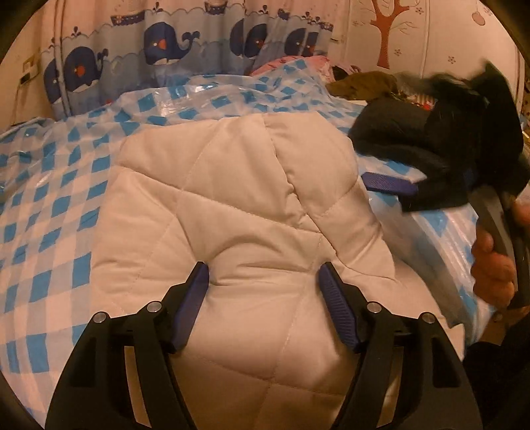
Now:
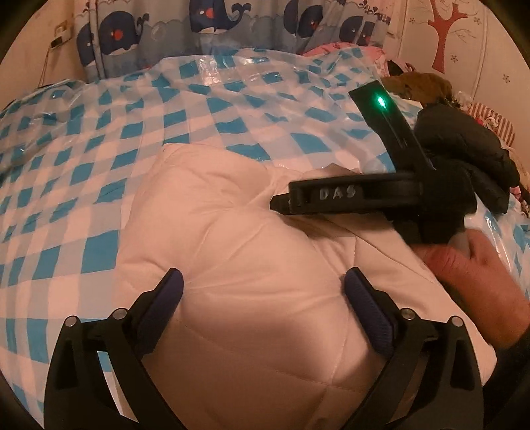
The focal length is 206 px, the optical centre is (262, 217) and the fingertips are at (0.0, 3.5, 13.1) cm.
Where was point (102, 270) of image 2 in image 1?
[83, 284]
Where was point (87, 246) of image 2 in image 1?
[75, 266]
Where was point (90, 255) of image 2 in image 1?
[78, 273]
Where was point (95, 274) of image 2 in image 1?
[78, 289]
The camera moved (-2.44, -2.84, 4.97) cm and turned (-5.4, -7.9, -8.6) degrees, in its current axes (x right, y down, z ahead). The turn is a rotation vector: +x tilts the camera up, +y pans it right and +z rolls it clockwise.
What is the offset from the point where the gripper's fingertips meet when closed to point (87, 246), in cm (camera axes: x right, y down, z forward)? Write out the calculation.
Match in image 1: (75, 266)
Lens distortion: too large to triangulate
Depth: about 18.9 cm
Right of the camera: about -22.4 cm
Down from the camera: about 3.8 cm
Offset = (right, down, depth) - fingertips = (-22.4, 3.8, 18.9) - (0.0, 3.5, 13.1) = (-22.4, 0.3, 5.8) cm
Between the fingers? no
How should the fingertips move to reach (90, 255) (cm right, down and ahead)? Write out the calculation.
Match in image 1: (78, 273)
Lens distortion: too large to triangulate
Depth: about 18.3 cm
Right of the camera: about -21.1 cm
Down from the camera: about 4.7 cm
Offset = (right, down, depth) - fingertips = (-21.1, 4.7, 18.3) - (0.0, 3.5, 13.1) = (-21.1, 1.2, 5.2) cm
Between the fingers? no
